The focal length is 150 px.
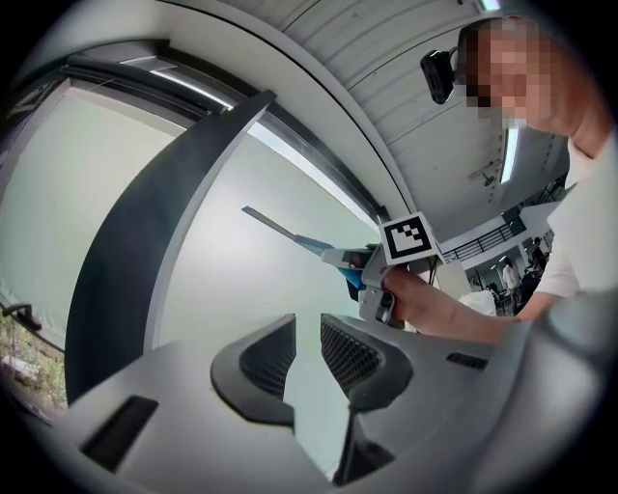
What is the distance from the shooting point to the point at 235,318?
0.258m

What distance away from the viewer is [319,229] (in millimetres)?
608

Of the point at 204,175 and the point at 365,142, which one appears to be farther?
the point at 365,142

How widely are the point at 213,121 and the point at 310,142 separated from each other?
0.981 metres

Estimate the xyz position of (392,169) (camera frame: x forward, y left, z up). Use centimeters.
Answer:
(137.7, -95.3, 84.0)

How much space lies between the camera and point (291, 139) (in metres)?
0.922

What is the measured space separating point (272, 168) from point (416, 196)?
7.799 ft

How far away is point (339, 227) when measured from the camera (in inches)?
29.67

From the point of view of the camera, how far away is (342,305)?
0.512m

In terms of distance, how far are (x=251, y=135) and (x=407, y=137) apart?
1662 mm

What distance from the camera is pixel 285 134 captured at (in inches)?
35.62

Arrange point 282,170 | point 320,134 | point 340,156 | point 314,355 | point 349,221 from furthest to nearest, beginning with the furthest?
point 340,156 → point 320,134 → point 349,221 → point 282,170 → point 314,355

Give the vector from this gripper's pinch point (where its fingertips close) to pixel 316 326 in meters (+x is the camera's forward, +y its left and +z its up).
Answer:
(0.279, -0.020, -0.183)

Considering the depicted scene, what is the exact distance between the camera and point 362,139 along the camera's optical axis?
3.416 ft

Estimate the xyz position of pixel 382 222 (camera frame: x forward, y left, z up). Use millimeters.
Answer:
(1679, -946, 280)

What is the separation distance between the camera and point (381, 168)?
127.7 cm

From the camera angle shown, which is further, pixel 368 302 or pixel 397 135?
pixel 397 135

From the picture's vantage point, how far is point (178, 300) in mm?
201

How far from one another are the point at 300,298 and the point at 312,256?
161mm

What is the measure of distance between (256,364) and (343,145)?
1.437 meters

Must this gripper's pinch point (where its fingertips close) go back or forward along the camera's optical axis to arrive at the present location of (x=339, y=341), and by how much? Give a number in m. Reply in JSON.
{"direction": "back", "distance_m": 0.032}

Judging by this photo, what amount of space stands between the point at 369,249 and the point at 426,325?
0.452ft

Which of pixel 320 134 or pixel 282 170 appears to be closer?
pixel 282 170

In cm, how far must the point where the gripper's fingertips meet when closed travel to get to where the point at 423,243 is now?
15.2

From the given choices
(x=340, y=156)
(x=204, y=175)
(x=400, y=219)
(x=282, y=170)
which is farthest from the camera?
(x=340, y=156)

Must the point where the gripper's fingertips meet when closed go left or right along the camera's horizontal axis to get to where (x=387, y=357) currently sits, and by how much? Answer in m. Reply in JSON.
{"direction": "right", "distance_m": 0.026}

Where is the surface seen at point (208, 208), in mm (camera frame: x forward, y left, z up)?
(308, 236, 87)
